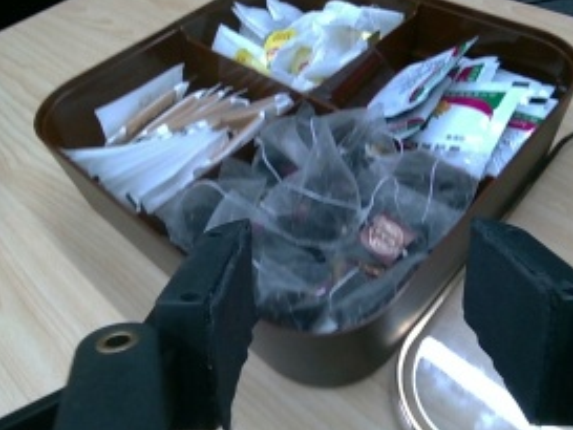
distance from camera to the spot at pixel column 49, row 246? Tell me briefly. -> 30.2 centimeters or so.
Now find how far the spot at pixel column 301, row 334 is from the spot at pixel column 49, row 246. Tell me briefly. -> approx 20.3 centimeters
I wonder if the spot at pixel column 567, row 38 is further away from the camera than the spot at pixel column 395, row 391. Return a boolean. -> true
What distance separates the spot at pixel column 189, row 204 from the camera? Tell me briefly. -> Roughly 23.1 centimeters from the viewpoint.
